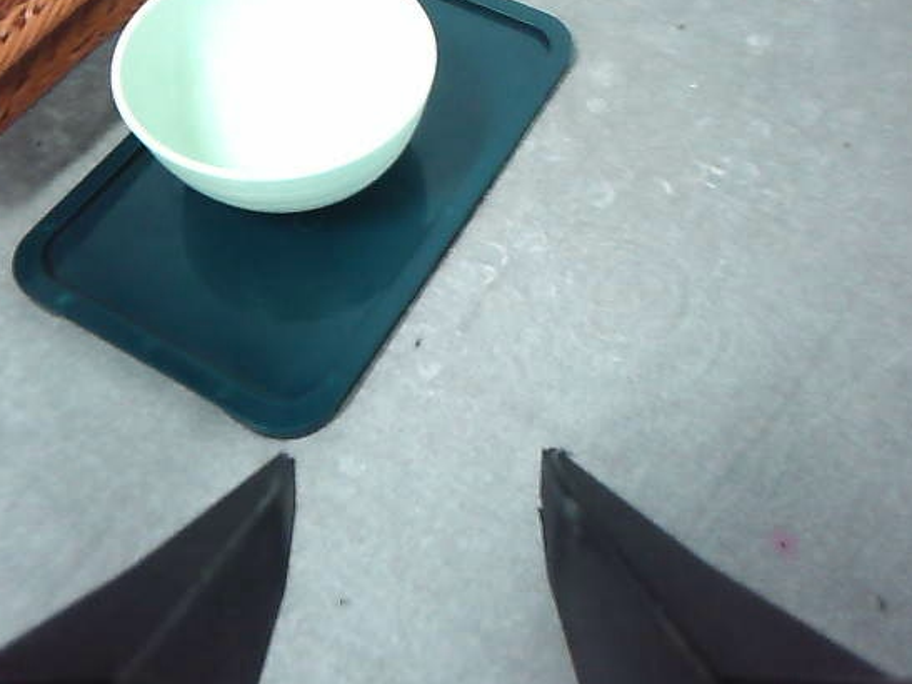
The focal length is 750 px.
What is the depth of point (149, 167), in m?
0.36
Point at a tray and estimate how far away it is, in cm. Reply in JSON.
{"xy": [264, 311], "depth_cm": 32.5}
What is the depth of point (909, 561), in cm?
27.9
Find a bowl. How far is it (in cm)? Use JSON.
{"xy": [272, 74], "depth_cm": 36.2}
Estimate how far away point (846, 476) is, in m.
0.29
